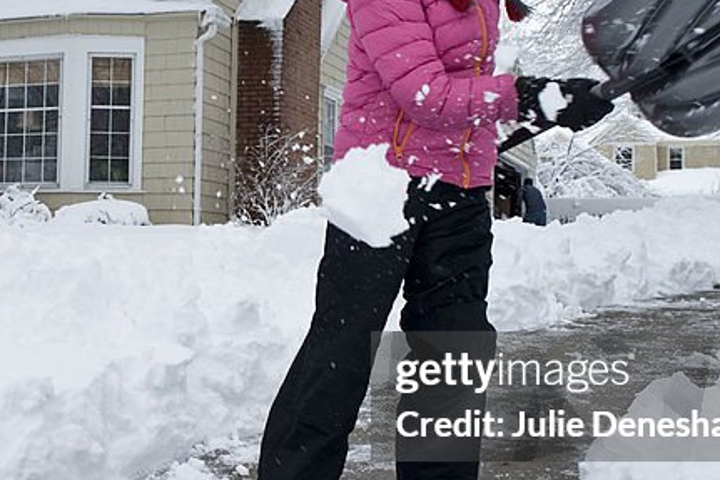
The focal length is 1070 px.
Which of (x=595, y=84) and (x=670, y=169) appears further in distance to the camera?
(x=670, y=169)

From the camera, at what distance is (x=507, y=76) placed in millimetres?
2664

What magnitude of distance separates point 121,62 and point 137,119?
31.5 inches

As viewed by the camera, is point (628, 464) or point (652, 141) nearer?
point (628, 464)

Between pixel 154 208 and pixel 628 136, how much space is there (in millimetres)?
33399

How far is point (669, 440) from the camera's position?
3.51m

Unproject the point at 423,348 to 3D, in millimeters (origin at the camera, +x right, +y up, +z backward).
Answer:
(156, -278, -2815)

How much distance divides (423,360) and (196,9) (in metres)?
10.7

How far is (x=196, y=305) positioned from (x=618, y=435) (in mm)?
2370

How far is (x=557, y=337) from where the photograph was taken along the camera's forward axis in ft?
22.7

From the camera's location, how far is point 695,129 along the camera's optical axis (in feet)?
9.67

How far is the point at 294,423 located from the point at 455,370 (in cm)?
45

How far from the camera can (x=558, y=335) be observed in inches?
275

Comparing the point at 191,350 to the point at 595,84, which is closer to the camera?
the point at 595,84

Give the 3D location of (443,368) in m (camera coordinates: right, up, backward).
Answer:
(0.20, -0.33, -2.80)

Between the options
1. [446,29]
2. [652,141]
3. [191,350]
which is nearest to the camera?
[446,29]

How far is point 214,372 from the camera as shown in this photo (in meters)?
4.73

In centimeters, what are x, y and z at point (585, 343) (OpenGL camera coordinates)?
(130, -61, -660)

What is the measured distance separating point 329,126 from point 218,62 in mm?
3935

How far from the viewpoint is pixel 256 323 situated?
17.7 feet

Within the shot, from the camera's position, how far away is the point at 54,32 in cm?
1313

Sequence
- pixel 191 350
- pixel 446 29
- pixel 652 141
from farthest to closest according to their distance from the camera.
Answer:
pixel 652 141 > pixel 191 350 > pixel 446 29

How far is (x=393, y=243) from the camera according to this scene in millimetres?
2595
